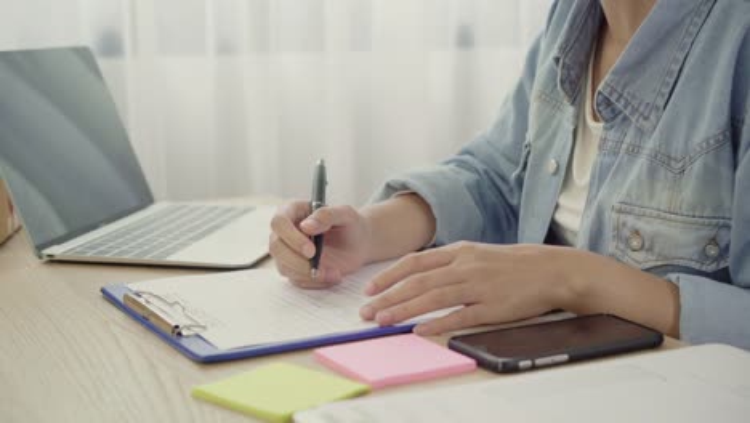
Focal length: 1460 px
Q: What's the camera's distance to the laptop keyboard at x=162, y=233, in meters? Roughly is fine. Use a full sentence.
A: The laptop keyboard at x=162, y=233 has a depth from the camera of 1.52 meters.
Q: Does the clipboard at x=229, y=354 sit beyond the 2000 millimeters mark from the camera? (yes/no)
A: No.
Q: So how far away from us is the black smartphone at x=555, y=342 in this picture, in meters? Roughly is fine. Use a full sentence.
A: Measured from the camera, the black smartphone at x=555, y=342 is 1.07 meters away.
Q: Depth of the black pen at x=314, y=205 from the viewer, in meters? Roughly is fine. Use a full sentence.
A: The estimated depth of the black pen at x=314, y=205 from the camera is 1.33 meters.
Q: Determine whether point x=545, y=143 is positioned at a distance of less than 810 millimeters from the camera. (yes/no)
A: No.
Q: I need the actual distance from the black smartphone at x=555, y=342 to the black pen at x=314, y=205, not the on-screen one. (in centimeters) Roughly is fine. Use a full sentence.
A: The actual distance between the black smartphone at x=555, y=342 and the black pen at x=314, y=205 is close to 34 centimeters.
